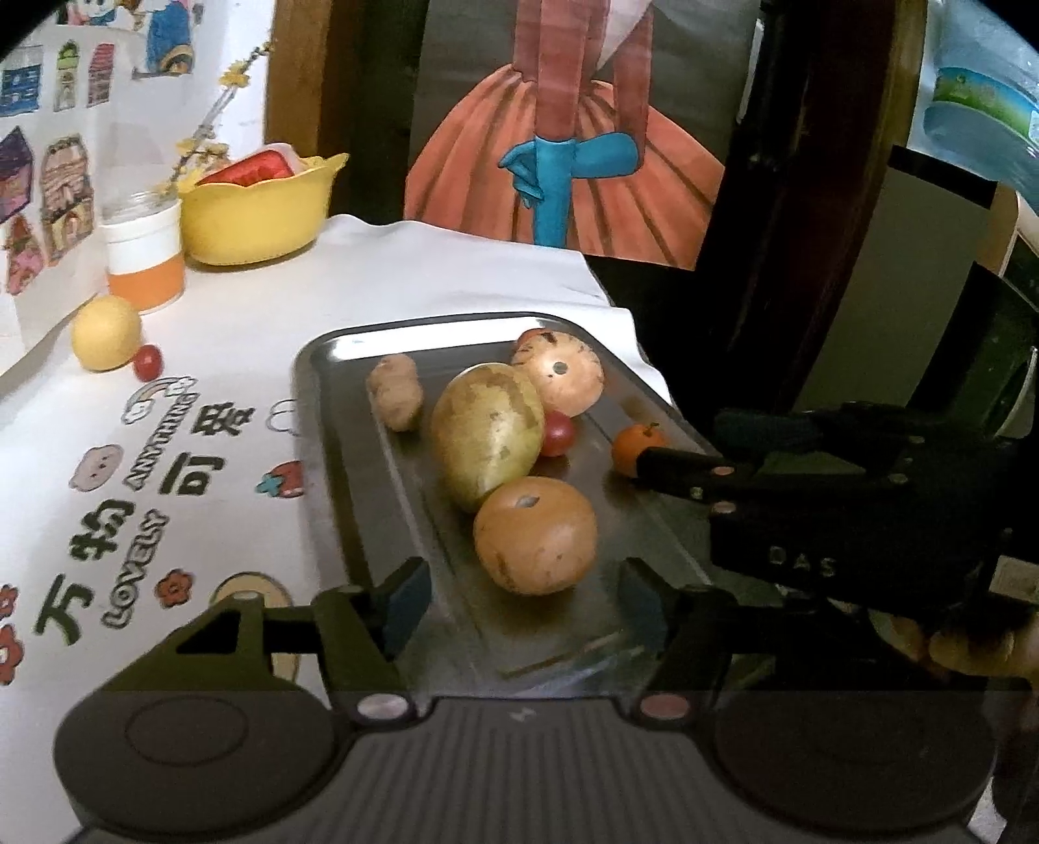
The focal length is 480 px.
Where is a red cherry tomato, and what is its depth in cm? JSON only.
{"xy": [557, 441], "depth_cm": 24.6}
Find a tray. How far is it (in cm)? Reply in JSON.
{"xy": [380, 508], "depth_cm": 21.2}
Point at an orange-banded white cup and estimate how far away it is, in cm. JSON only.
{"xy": [142, 226], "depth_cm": 27.8}
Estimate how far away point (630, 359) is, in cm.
36.6
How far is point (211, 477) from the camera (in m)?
0.21
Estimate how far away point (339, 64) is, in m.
0.47
